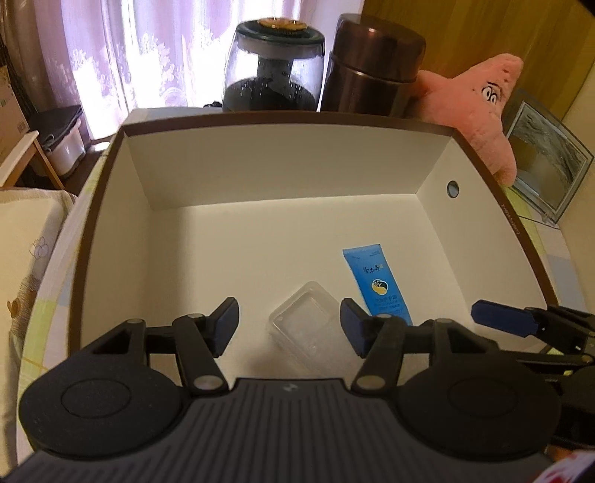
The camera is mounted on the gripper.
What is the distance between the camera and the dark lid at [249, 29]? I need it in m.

about 0.241 m

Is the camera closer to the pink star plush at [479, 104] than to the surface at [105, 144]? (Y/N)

Y

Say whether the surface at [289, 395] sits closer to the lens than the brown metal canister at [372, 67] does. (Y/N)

Y

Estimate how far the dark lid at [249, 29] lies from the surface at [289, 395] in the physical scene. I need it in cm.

about 32.5 cm

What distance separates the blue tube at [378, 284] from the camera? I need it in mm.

about 265 mm

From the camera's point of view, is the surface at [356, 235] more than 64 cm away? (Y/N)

N

